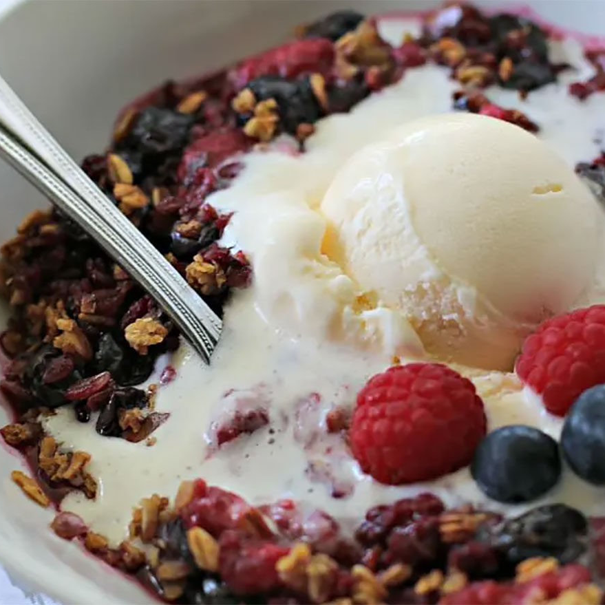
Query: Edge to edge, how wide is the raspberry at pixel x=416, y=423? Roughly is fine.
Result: I'd estimate 2 cm.
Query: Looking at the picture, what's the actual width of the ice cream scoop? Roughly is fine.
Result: 5 cm, roughly.
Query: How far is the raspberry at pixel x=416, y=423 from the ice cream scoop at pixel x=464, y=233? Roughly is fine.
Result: approx 4 cm
